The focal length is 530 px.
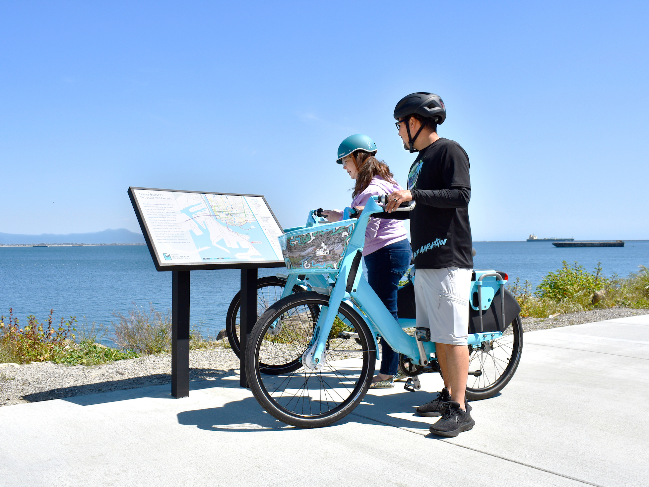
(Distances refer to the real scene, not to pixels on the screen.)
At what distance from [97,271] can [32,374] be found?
6883 cm

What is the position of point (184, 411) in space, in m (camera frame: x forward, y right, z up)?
(3.62, -0.96, -1.15)

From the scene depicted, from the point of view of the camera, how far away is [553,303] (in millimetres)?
10739

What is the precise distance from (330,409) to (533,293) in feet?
32.2

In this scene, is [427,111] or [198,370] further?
[198,370]

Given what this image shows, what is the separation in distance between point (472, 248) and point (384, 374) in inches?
56.5

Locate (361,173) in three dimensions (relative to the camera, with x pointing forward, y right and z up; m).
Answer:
(4.09, 0.28, 0.54)

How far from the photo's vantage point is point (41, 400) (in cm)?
418

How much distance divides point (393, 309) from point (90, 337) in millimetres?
5457

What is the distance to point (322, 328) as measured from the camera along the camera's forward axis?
3.29 m

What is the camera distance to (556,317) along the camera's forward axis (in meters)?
9.30

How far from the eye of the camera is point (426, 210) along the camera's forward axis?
10.8 ft

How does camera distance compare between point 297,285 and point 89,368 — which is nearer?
point 297,285

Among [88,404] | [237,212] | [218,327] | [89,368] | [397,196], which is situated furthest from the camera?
[218,327]

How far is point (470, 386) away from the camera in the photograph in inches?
166

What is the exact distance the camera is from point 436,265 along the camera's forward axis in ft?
10.7

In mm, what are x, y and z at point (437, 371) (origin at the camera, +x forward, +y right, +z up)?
(3618, 775, -871)

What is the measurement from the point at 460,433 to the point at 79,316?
18.5 metres

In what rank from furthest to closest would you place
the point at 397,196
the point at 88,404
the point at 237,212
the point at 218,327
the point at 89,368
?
the point at 218,327, the point at 89,368, the point at 237,212, the point at 88,404, the point at 397,196

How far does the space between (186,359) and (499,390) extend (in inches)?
94.5

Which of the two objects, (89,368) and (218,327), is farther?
(218,327)

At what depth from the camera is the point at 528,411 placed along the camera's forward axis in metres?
3.68

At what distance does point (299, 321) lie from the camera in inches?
161
